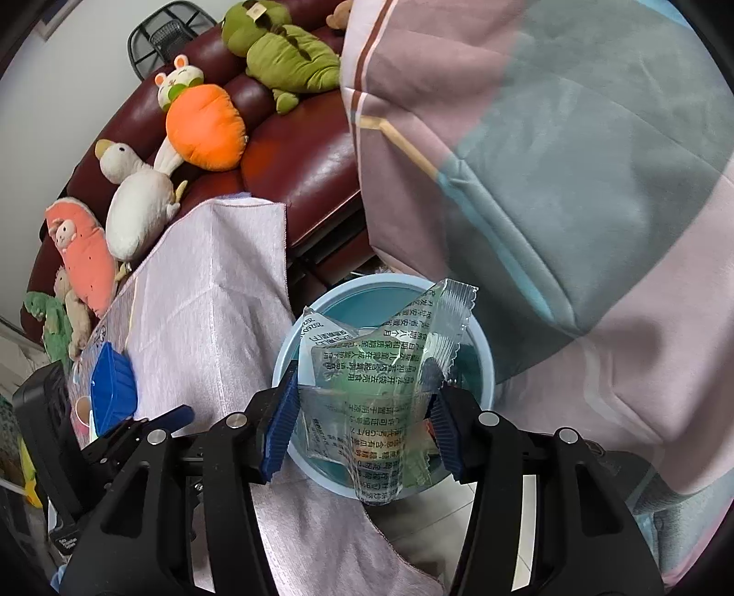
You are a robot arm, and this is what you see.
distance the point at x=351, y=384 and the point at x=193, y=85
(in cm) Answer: 100.4 cm
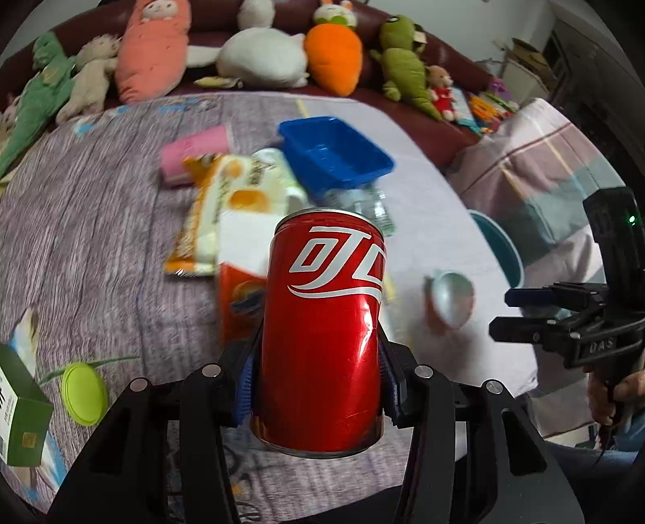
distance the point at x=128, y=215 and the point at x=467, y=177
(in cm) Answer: 81.6 cm
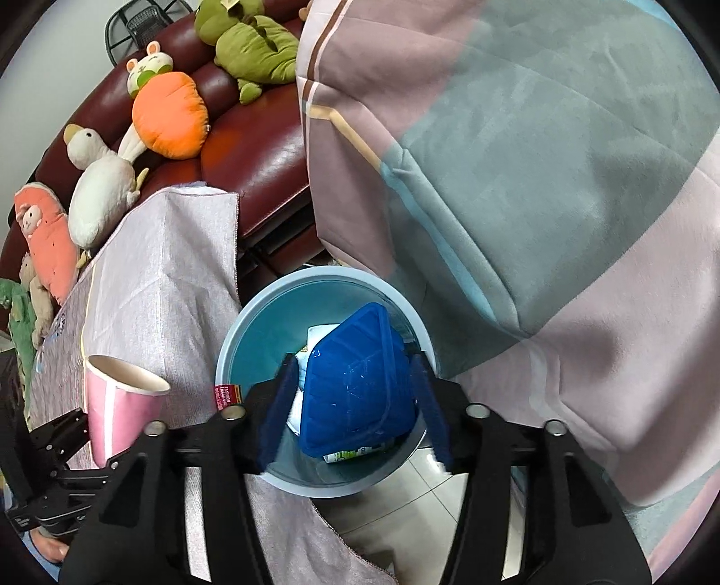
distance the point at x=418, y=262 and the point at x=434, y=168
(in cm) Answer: 9.8 cm
